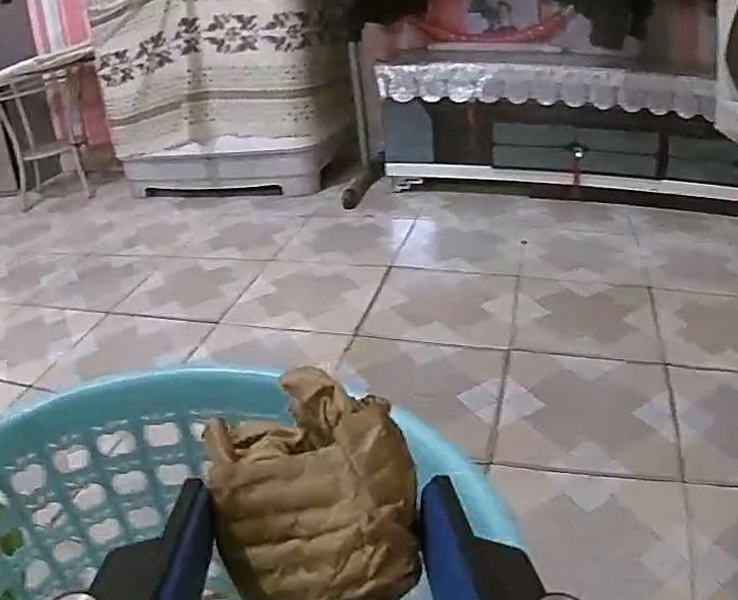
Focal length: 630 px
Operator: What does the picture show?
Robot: A gripper holds a crumpled brown paper bundle over a light blue plastic basket on a tiled floor, with covered furniture in the background.
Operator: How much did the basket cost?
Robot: Can't tell from the photo.
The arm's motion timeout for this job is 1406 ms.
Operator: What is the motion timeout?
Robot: 1406 ms
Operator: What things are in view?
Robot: A gripper, a crumpled brown paper bundle, a light blue basket, a tiled floor, a patterned cover on a grey base, a small stand and a low cabinet with a shiny scalloped trim.
Operator: Between the point at [617, 384] and the crumpled brown paper ball near [312, 516], how far is it?
Robot: 1.02 m
Operator: So how far away from us is the point at [378, 494] in this picture?
Robot: 0.12 m
Operator: How much farther into the scene does the point at [228, 22] lie than the point at [380, 330]?
Robot: 0.46 m
